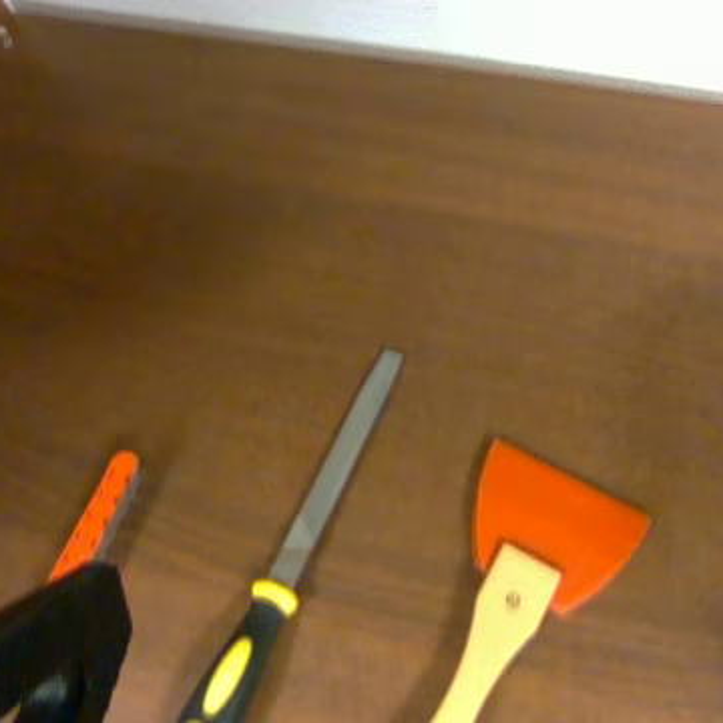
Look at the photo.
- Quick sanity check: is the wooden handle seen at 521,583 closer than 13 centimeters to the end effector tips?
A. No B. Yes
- A.
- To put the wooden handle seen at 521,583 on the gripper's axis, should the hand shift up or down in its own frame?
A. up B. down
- B.
